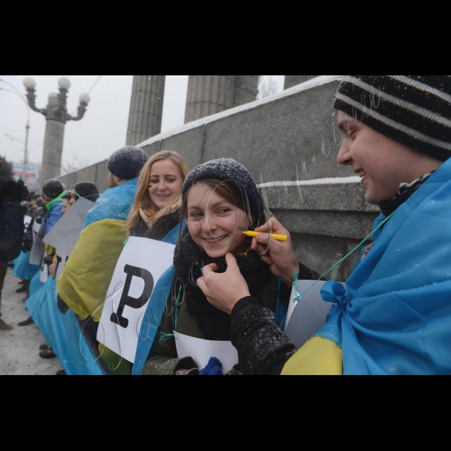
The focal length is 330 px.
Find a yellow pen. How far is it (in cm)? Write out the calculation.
Position in the image: (272, 234)
Edges: (241, 232), (287, 238)
Apparent span = √((287 − 241)² + (238 − 232)²) = 46 px
Actual span ≈ 12.8 cm
Depth = focal length × actual span ÷ apparent span = 330 × 12.8 ÷ 46 = 91.8 cm
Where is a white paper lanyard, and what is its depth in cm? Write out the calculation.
Position in the image: (133, 293)
Edges: (112, 350), (151, 240)
Apparent span = √((151 − 112)² + (350 − 240)²) = 117 px
Actual span ≈ 37.7 cm
Depth = focal length × actual span ÷ apparent span = 330 × 37.7 ÷ 117 = 106.3 cm
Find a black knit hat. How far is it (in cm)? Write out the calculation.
Position in the image: (231, 178)
Edges: (197, 166), (262, 200)
Apparent span = √((262 − 197)² + (200 − 166)²) = 73 px
Actual span ≈ 21.1 cm
Depth = focal length × actual span ÷ apparent span = 330 × 21.1 ÷ 73 = 95.4 cm
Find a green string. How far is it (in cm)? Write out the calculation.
Position in the image: (341, 261)
Edges: (293, 300), (395, 211)
Apparent span = √((395 − 293)² + (300 − 211)²) = 135 px
Actual span ≈ 36.2 cm
Depth = focal length × actual span ÷ apparent span = 330 × 36.2 ÷ 135 = 88.5 cm
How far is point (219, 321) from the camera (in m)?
1.04
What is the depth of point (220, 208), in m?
0.89
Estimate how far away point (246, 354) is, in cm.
78.1
